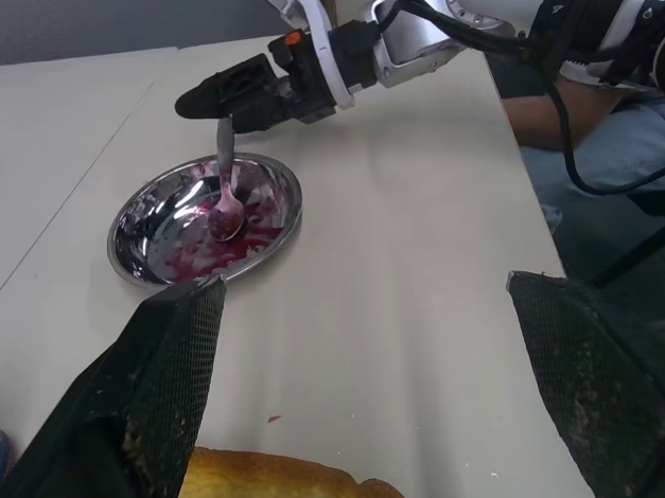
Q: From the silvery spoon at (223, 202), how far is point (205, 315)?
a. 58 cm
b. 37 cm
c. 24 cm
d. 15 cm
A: c.
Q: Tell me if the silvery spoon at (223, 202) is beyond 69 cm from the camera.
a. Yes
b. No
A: b.
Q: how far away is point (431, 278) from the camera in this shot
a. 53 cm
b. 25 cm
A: b.
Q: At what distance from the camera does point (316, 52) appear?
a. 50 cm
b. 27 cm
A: b.
